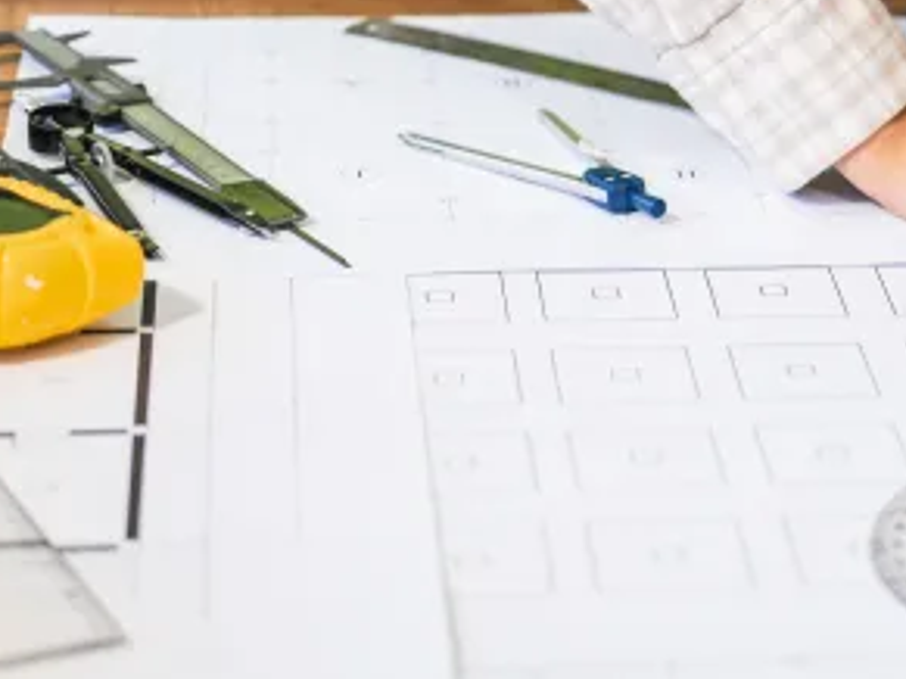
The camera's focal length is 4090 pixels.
Q1. Taking 2.9 meters as the threshold, is the point at (711, 241) beyond it from the camera? Answer yes or no.
A1. No

Q2. What distance separates the metal ruler near (521, 60) from the camera, in m? Digits only.
A2. 1.77

Q3. Guess how far the point at (661, 365) is from the lens. Use m. Digits only.
A3. 1.47

Q4. What's the camera depth reading for the point at (835, 375), in m? Digits only.
A4. 1.47

Q5. does the camera sit more than 0.8 meters from the point at (272, 266)
Answer yes or no.
A5. Yes

Q6. How far is the metal ruler near (521, 60) from the point at (272, 266), in m? Digits only.
A6. 0.26

Q7. how far between the point at (661, 365) and the point at (835, 375)
Use m. Digits only.
A7. 0.06

